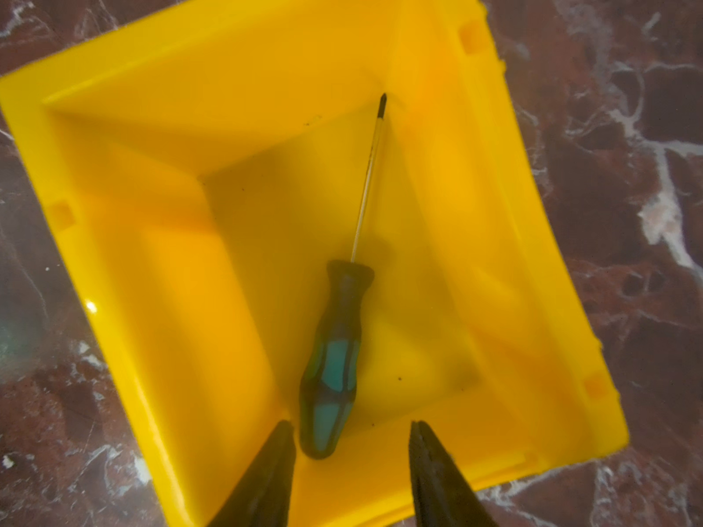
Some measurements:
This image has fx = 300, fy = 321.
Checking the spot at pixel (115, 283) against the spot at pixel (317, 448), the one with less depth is the spot at pixel (115, 283).
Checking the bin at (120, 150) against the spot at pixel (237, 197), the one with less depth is the bin at (120, 150).
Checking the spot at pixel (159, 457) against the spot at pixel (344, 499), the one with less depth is the spot at pixel (159, 457).
